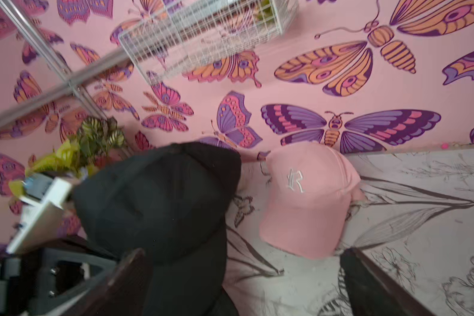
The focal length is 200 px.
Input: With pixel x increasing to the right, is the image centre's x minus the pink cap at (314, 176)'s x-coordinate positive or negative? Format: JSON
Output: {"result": "negative"}
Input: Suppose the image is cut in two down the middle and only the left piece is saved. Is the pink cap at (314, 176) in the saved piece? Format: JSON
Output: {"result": "no"}
